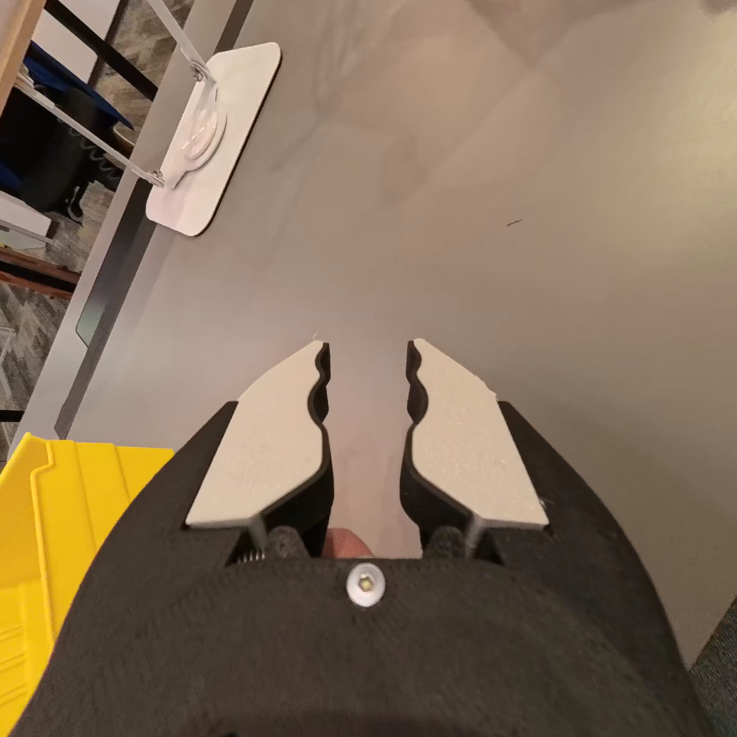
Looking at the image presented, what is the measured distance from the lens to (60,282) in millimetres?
1501

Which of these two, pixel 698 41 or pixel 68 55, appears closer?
pixel 698 41

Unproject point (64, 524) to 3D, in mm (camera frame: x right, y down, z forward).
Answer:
(-187, 95, 192)

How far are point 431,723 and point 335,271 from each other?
24.0cm

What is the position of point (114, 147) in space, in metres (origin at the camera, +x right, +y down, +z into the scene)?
(-1.137, -0.995, 1.392)

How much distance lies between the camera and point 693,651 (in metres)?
0.120

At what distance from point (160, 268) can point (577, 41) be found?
435mm

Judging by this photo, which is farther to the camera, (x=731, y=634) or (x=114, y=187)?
(x=114, y=187)

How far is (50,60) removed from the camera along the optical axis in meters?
1.257

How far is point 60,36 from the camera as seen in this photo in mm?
2831

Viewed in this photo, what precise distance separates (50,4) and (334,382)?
2.070 metres

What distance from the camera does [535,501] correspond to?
65 millimetres

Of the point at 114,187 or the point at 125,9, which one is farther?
the point at 125,9

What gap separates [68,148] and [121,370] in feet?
4.796

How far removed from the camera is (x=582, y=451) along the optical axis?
14.8cm

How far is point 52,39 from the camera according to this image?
2804mm

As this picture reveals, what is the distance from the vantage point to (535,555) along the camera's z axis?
5.6cm

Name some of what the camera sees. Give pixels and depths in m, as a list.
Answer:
- document stand (214, 134): 0.355 m
- yellow bin (57, 520): 0.191 m
